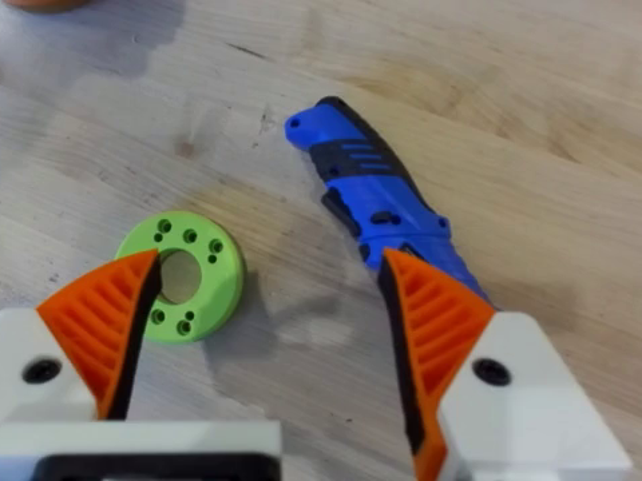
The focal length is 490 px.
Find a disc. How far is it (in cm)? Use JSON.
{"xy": [181, 278], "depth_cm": 33.5}
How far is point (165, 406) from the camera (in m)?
0.33
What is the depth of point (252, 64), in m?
0.35
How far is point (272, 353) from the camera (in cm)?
32.6
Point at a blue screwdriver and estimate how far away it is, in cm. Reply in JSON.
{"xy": [375, 191], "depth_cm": 28.8}
